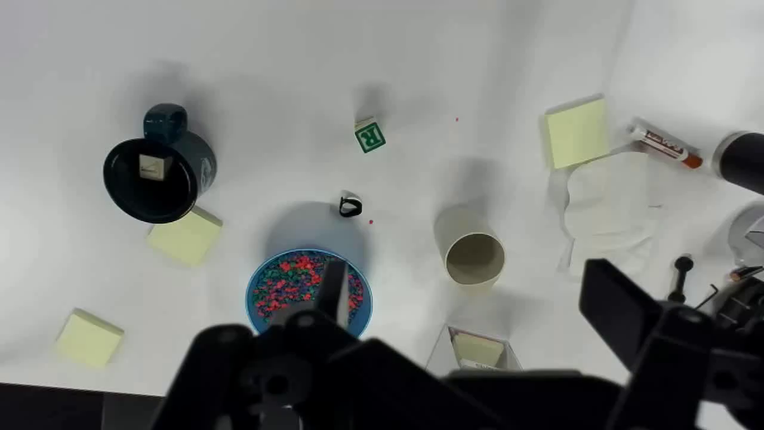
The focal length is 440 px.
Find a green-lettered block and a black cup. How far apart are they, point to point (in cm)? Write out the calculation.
Green-lettered block: pixel (370, 136), depth ≈ 54.6 cm
Black cup: pixel (155, 200), depth ≈ 54.9 cm
Difference in the image plane ≈ 28.1 cm
Depth difference = 54.9 - 54.6 = 0.3 cm
Distance = √(difference in the image plane² + depth difference²) = √(28.1² + 0.3²) = 28.1 cm
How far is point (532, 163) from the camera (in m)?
0.617
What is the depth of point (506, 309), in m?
0.714
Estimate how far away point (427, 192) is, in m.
0.629
